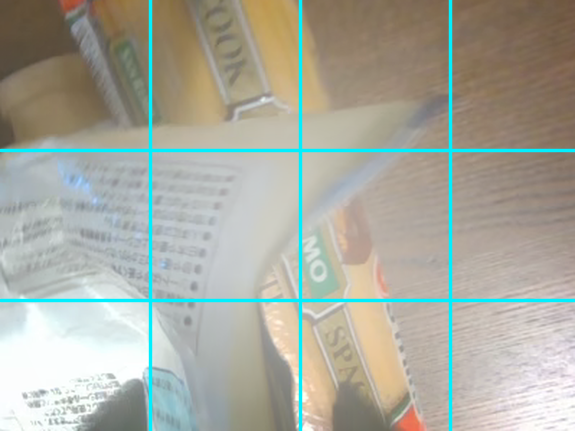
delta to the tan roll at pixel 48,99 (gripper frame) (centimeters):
left by 7.5, up by 4.3, forward by 11.6
